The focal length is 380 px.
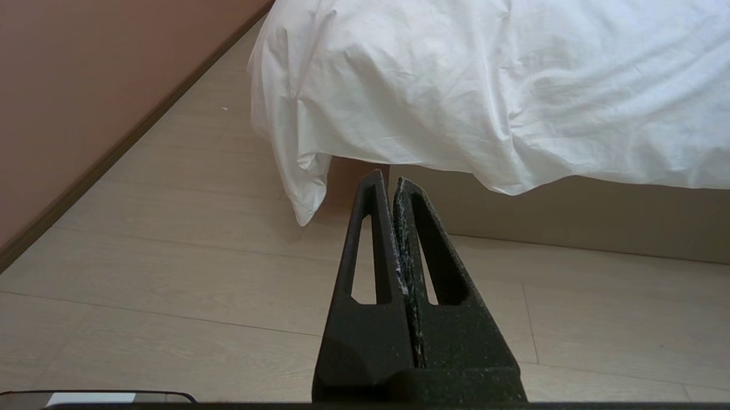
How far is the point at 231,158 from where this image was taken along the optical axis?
3.986 feet

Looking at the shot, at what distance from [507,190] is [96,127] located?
1.141 meters

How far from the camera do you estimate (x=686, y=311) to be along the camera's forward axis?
83.8 centimetres

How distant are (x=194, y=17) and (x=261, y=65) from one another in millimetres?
1091

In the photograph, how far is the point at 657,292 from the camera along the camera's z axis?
873 millimetres

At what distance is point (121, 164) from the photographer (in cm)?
118.1

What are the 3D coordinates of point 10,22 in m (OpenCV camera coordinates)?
(-0.784, -0.404, 0.846)

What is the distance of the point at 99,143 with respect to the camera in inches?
44.19

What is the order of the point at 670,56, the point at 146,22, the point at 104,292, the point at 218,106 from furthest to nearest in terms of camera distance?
the point at 218,106
the point at 146,22
the point at 104,292
the point at 670,56

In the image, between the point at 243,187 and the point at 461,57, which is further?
the point at 243,187

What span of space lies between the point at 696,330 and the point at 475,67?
29.78 inches

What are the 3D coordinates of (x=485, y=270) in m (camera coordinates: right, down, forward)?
(0.286, 0.156, 0.909)

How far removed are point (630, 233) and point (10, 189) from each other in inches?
57.42

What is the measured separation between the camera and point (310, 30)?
615 millimetres

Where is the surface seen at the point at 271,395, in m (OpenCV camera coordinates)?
(-0.171, 0.347, 0.691)

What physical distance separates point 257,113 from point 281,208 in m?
0.334

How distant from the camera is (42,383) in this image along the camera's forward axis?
701 millimetres

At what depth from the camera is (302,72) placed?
24.75 inches

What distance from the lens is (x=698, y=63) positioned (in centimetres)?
53.9

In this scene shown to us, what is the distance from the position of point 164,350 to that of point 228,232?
0.321 m

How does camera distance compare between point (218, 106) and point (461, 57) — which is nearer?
point (461, 57)

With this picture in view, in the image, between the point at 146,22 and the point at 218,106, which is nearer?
the point at 146,22

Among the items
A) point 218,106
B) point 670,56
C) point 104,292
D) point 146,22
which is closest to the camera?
point 670,56
